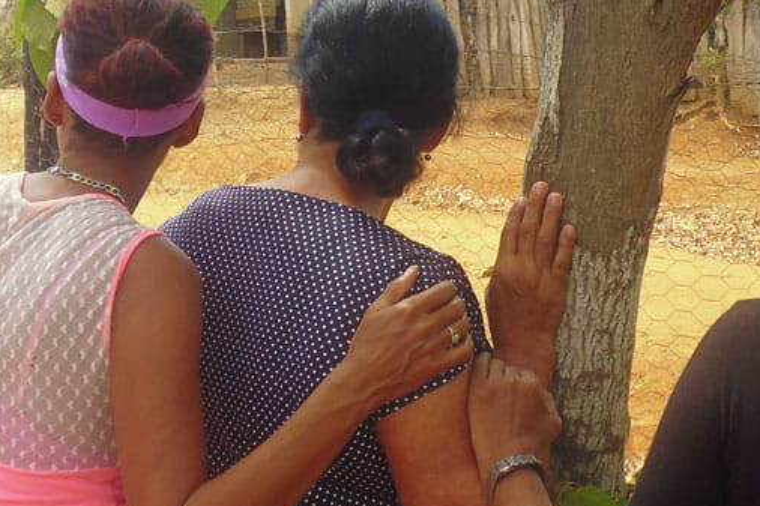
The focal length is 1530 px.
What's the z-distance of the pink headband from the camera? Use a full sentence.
The pink headband sits 6.0 ft from the camera.
